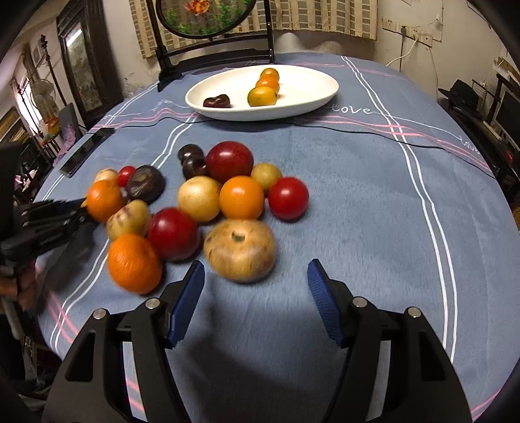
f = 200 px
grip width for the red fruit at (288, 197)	3 centimeters.
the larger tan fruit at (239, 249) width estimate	4 centimeters.
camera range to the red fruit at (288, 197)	14 centimeters.
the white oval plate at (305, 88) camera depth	30 centimeters.
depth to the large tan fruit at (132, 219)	14 centimeters.
